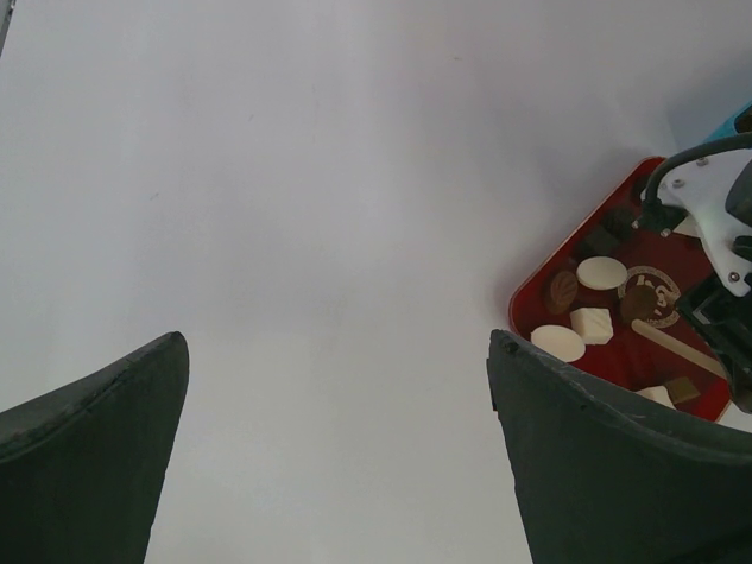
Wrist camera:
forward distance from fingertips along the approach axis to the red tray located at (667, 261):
0.208 meters.
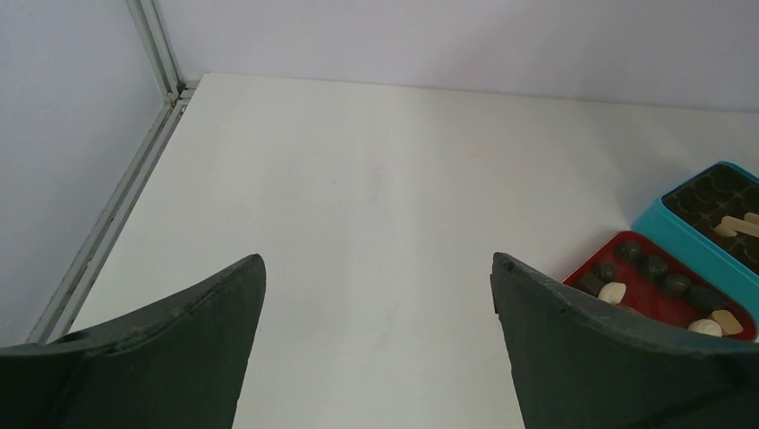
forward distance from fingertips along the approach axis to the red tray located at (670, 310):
0.113 meters.
